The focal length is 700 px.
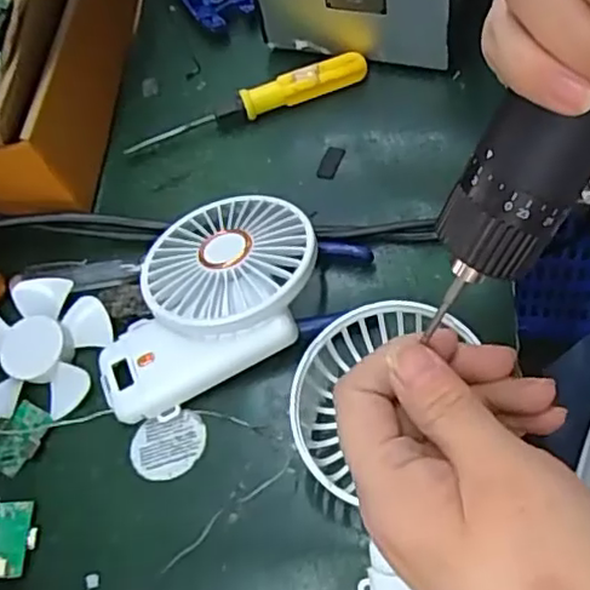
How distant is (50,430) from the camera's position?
0.365 meters

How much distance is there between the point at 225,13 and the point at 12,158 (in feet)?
0.615

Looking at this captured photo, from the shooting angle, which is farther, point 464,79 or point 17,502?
point 464,79

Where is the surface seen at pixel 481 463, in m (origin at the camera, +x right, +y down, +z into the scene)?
(0.058, 0.052, 0.217)

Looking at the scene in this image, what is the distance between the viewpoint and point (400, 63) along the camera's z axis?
1.422 ft

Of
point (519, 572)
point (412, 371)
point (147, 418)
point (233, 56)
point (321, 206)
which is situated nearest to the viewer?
point (519, 572)

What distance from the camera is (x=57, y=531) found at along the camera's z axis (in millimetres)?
345

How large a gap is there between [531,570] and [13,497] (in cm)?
24.8

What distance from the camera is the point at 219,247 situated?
0.363m

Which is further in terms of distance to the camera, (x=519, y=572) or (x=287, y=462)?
(x=287, y=462)

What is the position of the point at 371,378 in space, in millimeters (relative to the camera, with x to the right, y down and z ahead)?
(27, 29, 249)

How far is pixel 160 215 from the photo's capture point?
1.363 feet

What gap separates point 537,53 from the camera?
16.7 centimetres

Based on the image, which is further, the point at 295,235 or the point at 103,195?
the point at 103,195

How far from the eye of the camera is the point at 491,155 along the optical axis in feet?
0.642

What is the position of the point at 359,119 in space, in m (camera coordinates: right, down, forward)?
(0.040, -0.111, 0.433)

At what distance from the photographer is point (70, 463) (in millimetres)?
358

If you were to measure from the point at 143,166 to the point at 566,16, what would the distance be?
12.68 inches

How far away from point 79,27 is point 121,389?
26.8 centimetres

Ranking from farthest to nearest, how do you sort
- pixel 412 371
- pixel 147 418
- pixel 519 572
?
1. pixel 147 418
2. pixel 412 371
3. pixel 519 572

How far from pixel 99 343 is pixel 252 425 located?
0.091 m

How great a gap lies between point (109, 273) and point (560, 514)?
0.270 metres

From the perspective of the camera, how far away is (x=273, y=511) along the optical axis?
0.329 m
